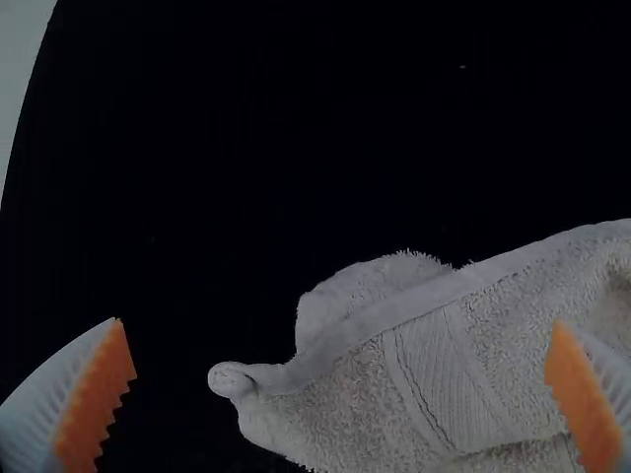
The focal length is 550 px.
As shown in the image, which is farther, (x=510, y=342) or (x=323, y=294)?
(x=323, y=294)

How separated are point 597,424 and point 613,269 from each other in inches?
2.80

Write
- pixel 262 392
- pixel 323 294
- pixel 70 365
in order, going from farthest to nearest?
1. pixel 323 294
2. pixel 262 392
3. pixel 70 365

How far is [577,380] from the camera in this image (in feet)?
0.34

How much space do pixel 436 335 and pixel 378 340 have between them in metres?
0.02

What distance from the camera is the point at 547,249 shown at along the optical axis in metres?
0.17

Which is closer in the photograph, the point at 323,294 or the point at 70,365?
the point at 70,365

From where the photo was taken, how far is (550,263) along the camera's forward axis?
0.16 metres

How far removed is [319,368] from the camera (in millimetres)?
158

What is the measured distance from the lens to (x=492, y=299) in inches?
6.54

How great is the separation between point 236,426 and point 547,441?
12.7 cm

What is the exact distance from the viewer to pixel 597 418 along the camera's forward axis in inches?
3.55

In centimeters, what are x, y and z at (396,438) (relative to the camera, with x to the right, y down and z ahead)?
(1.6, 5.9, 15.8)

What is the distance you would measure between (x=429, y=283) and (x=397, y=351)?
0.083 ft

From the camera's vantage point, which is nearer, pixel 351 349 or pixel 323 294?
pixel 351 349

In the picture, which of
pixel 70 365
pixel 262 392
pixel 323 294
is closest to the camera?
pixel 70 365

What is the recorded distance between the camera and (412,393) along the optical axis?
16.0 centimetres

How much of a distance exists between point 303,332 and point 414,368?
0.04m

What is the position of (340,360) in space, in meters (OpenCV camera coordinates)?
(-0.001, 0.035, 0.163)

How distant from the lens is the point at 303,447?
15.6cm

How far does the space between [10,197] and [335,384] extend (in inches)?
11.83

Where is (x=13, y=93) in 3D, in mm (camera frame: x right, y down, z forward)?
(-297, -137, 379)

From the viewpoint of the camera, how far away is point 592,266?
0.483ft
